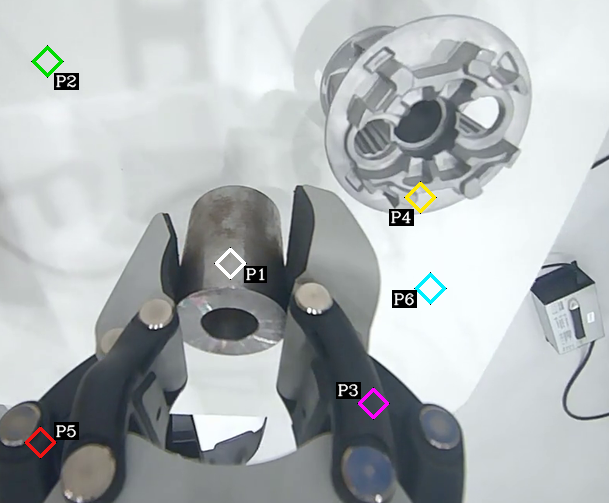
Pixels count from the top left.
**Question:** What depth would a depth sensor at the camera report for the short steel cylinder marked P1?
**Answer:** 10.5 cm

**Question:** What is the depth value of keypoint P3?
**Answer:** 7.3 cm

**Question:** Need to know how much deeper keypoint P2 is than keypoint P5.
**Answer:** 6.6 cm

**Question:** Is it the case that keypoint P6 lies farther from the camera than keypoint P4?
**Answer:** yes

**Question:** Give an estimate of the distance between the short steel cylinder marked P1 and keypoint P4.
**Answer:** 6.0 cm

